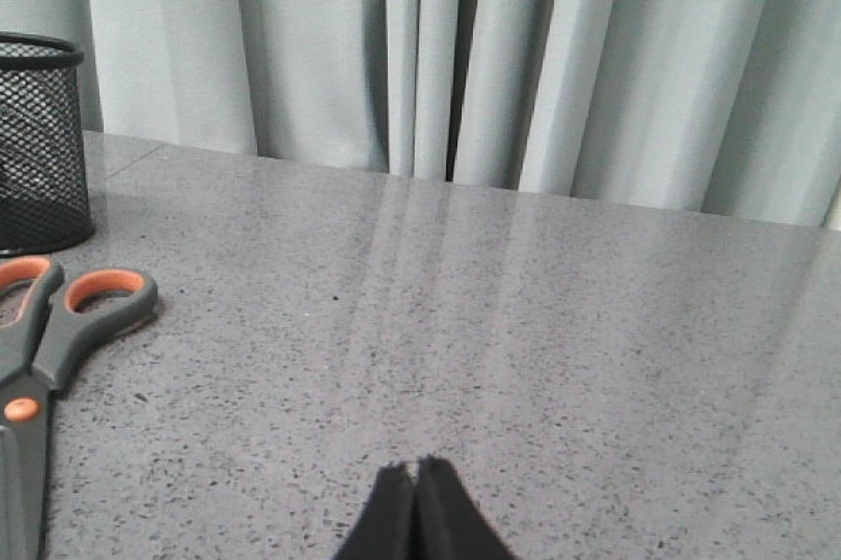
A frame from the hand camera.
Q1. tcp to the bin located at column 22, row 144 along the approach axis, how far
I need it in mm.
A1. 264 mm.

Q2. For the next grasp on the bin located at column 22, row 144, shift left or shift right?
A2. Left.

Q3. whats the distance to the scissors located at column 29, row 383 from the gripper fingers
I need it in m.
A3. 0.193 m.

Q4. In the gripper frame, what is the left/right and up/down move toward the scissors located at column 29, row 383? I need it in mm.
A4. 137 mm left / 36 mm down.

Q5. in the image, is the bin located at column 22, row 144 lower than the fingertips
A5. No.

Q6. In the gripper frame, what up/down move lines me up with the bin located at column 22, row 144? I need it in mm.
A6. 33 mm up.

